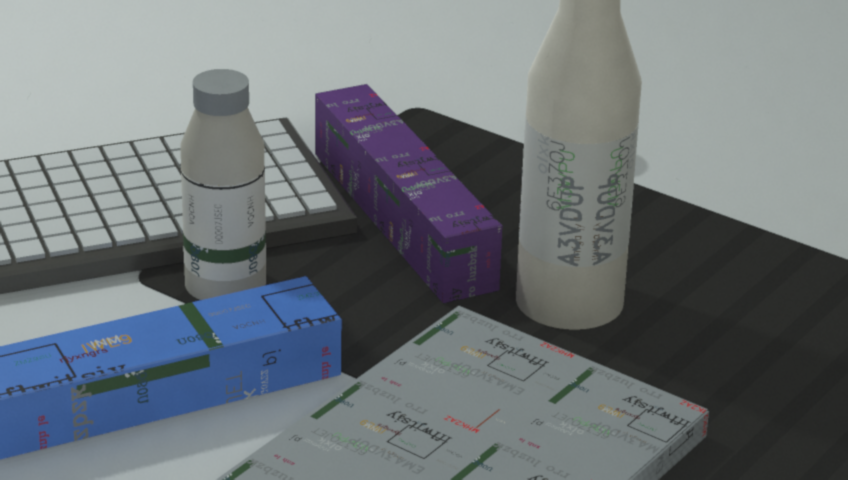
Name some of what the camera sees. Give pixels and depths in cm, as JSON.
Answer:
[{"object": "box", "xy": [408, 193], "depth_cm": 127.4}]

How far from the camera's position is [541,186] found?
120.1 cm

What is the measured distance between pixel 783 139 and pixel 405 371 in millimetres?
381

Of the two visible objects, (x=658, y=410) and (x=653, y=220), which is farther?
(x=653, y=220)

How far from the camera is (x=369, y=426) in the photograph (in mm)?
1126

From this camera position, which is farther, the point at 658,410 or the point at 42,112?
the point at 42,112

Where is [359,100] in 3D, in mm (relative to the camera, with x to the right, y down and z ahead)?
(-39, -84, 1370)

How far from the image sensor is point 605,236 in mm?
1211

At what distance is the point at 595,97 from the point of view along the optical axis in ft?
3.826

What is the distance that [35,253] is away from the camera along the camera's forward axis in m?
1.259

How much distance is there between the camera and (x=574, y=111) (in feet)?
3.837

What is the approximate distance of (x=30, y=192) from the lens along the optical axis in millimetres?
1317

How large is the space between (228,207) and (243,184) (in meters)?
0.015

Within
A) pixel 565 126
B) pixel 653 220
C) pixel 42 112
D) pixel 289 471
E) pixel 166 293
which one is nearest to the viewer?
pixel 289 471

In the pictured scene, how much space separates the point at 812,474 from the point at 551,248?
0.620 feet

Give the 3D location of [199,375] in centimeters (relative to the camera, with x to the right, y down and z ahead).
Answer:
(-11.4, 6.9, 115.1)

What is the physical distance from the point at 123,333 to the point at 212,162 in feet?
0.359

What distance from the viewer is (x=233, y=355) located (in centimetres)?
115.5
